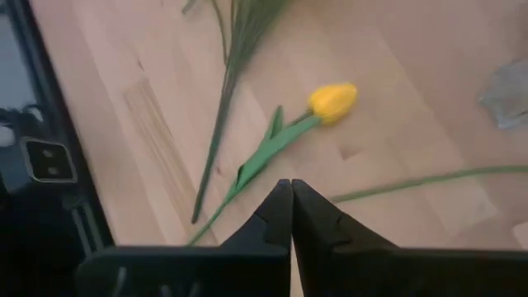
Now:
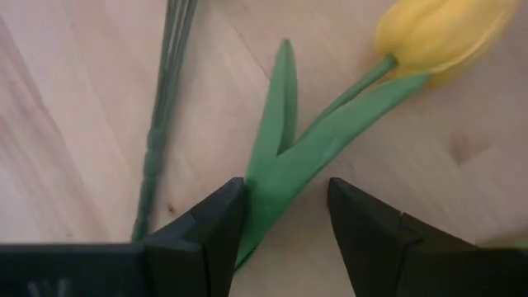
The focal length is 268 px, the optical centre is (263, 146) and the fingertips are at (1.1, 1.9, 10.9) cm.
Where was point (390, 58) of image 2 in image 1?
[310, 109]
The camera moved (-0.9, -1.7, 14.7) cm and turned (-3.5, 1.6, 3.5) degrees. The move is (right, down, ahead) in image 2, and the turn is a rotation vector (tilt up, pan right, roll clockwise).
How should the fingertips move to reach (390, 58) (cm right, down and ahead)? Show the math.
In image 1: (310, 109)
Lens distortion: small
Corrected for the turn = (310, 109) rotated by (3.5, -1.6, -3.5) degrees = (300, 90)
Parallax in x = 300 − 390 = -90 px
Pixels from centre = 300 − 263 = 37 px
Depth = (focal length × move right − pixels from centre × move ahead) / parallax = (268 × (-0.9) − 37 × 14.7) / (-90) = (-241.2 − 543.9) / (-90) = -785.1 / (-90) = 8.7 cm
Right of the camera = (x − centre x) × depth / focal length = (390 − 263) × 8.7 / 268 = 4.1 cm
Down from the camera = (y − centre y) × depth / focal length = (58 − 146) × 8.7 / 268 = -2.9 cm
Offset = (right, down, depth) − fingertips = (4.1, -2.9, 8.7) − (1.1, 1.9, 10.9) = (3.0, -4.8, -2.2) cm
Between the fingers? no
